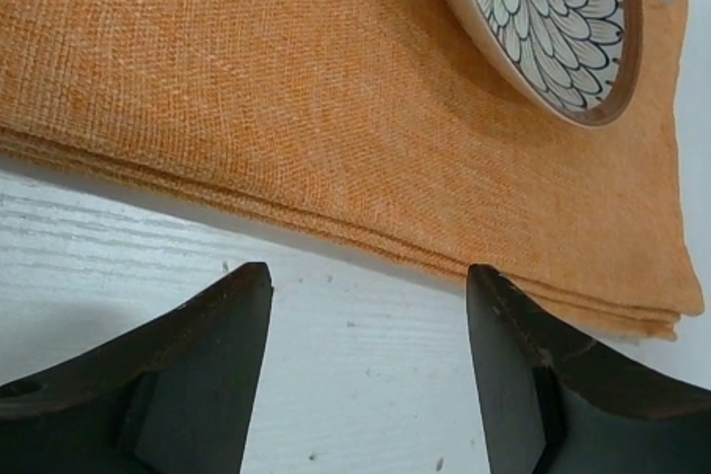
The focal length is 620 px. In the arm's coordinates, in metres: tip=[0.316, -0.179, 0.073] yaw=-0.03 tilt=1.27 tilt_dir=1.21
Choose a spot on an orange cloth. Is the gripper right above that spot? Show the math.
Orange cloth: at (196, 13)
Where the gripper would land: (229, 298)
Gap right in the image ≈ -0.026 m
Gap up in the image ≈ 0.082 m
Image right, in the arm's axes = (cos(yaw), sin(yaw)) = (cos(-0.03), sin(-0.03)) = (1.000, -0.030)
Image up, in the arm's axes = (-sin(yaw), cos(yaw)) = (0.030, 1.000)
Move = gap right × image right + gap up × image up = -0.026 × (1.000, -0.030) + 0.082 × (0.030, 1.000) = (-0.024, 0.083) m
Target = tip + move = (0.316, -0.179) + (-0.024, 0.083) = (0.292, -0.096) m
Length of the move = √((-0.024)² + 0.083²) = 0.086 m
Lined up (within 0.02 m)? 0.086 ≥ 0.02, so no
